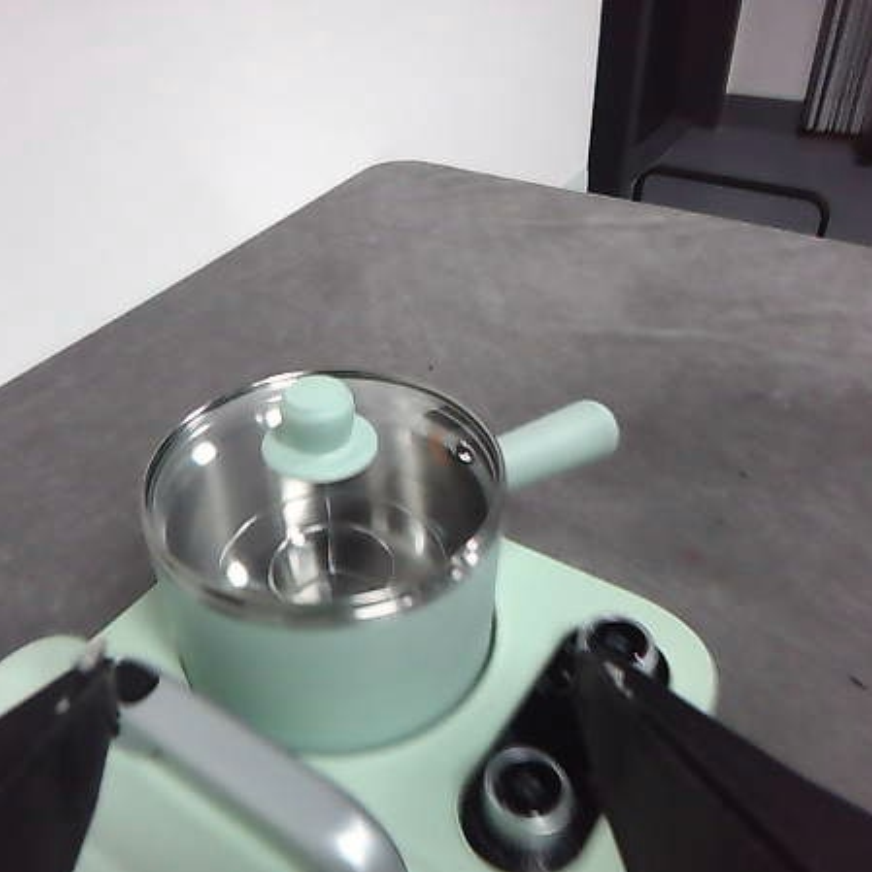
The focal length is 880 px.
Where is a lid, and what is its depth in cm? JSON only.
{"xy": [319, 525], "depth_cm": 44.0}
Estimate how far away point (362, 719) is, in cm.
35.9
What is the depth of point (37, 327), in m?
0.74
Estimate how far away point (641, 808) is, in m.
0.10
